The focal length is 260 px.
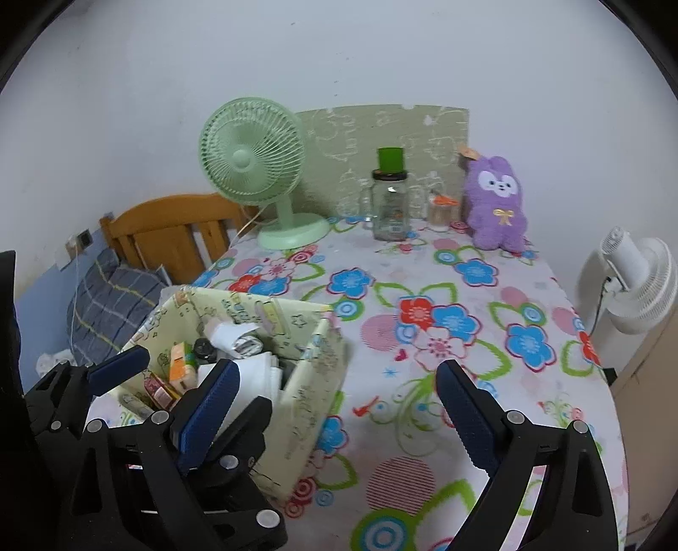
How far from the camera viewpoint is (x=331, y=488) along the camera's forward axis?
17.8 cm

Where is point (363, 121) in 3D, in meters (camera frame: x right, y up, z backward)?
(0.062, 0.389, -0.511)

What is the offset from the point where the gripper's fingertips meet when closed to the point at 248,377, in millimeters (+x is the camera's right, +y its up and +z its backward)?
(-71, -32, -60)

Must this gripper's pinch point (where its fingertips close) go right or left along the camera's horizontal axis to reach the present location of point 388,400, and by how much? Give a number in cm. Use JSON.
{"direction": "right", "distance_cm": 5.2}

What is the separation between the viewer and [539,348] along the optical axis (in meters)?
0.259

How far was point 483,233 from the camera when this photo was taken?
1.485 ft

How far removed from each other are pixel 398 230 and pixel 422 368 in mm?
312

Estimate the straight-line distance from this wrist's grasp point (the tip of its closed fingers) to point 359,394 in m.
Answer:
0.149

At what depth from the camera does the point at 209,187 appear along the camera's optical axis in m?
0.698

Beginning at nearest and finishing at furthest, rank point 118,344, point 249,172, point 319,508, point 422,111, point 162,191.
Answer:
point 319,508 < point 249,172 < point 422,111 < point 118,344 < point 162,191

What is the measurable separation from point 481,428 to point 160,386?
0.262 m

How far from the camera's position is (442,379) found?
0.355 ft

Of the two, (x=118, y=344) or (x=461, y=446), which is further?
(x=118, y=344)

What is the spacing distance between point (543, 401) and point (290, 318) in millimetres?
290

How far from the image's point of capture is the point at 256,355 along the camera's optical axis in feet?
0.662

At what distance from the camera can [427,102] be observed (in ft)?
1.458

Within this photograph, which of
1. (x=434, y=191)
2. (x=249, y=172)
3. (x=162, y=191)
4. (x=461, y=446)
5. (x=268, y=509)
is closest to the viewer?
(x=268, y=509)

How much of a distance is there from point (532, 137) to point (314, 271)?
0.602 m

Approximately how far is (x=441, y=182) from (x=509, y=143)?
0.683ft

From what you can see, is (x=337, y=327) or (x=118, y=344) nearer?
(x=337, y=327)

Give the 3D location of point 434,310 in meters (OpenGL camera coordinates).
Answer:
(0.135, -0.029, -0.345)

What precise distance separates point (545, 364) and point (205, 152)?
64.5 centimetres

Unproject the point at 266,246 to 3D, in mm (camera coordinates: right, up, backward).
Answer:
(-157, 98, -564)

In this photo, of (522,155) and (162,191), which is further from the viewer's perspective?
(162,191)

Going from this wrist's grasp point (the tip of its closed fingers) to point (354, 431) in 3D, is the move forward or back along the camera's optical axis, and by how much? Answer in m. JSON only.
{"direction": "forward", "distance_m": 0.095}

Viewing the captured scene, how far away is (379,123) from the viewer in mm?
505

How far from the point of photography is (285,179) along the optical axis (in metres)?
0.440
